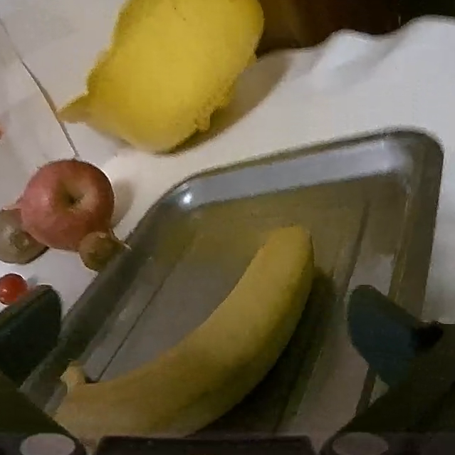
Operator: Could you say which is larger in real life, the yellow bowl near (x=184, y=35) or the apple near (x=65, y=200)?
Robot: the yellow bowl
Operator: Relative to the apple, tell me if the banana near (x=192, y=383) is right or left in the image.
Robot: right
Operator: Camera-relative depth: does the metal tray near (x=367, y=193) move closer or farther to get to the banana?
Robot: closer
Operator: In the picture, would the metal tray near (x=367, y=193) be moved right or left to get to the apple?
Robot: left
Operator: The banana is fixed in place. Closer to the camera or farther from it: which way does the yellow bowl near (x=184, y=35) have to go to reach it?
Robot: closer
